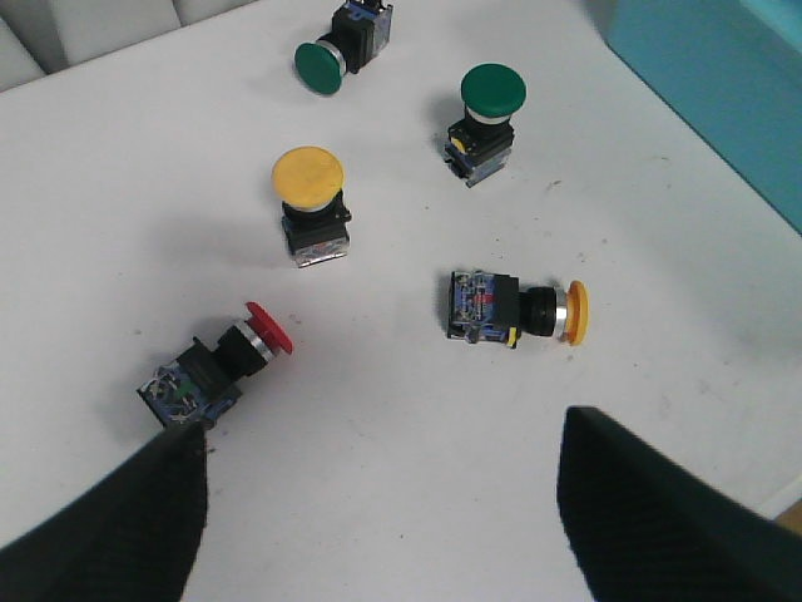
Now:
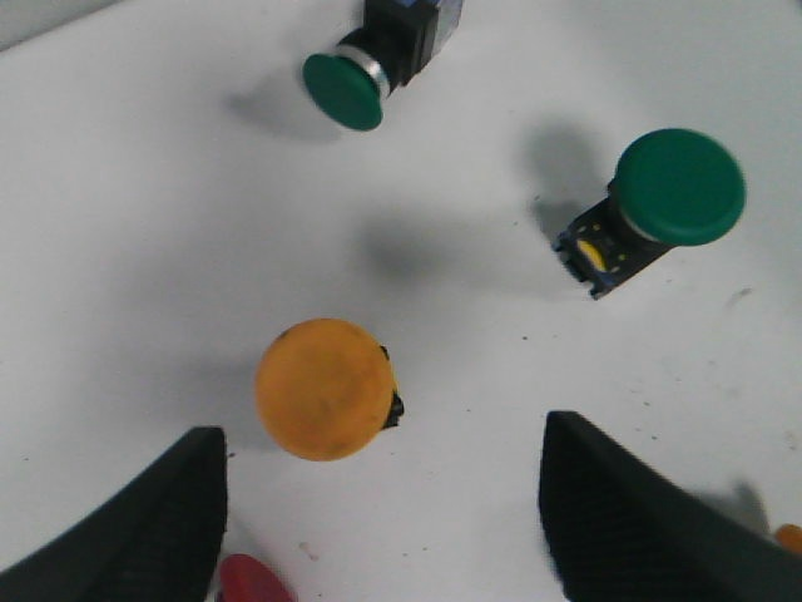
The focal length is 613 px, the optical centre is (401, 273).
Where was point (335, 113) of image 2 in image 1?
[313, 85]
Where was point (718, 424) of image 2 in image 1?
[542, 251]
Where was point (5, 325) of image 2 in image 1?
[109, 197]
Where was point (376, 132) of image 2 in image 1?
[339, 99]
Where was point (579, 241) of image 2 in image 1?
[451, 138]
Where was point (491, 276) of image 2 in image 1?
[407, 174]
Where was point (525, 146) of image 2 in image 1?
[427, 107]
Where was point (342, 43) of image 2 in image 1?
[319, 40]
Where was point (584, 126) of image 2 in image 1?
hidden
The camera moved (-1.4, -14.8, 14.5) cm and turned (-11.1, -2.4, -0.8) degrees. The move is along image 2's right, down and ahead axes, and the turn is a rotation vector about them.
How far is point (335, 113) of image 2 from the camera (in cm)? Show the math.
Same point in image 1: (313, 85)
Lens distortion: small
Without the rotation = (313, 85) rotated by (11.1, 2.4, 0.8) degrees = (337, -55)
Disparity in y = -55 − 113 = -168 px
Pixels from centre = -55 − 273 = -328 px
Depth = (focal length × move down − pixels from centre × move ahead) / disparity = (613 × (-14.8) − (-328) × 14.5) / (-168) = (-9072.4 − (-4756)) / (-168) = -4316.4 / (-168) = 25.7 cm
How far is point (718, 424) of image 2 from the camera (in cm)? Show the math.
Same point in image 1: (542, 251)
Lens distortion: small
Without the rotation = (542, 251) rotated by (11.1, 2.4, 0.8) degrees = (575, 131)
Disparity in y = 131 − 424 = -293 px
Pixels from centre = 131 − 273 = -142 px
Depth = (focal length × move down − pixels from centre × move ahead) / disparity = (613 × (-14.8) − (-142) × 14.5) / (-293) = (-9072.4 − (-2059)) / (-293) = -7013.4 / (-293) = 23.9 cm
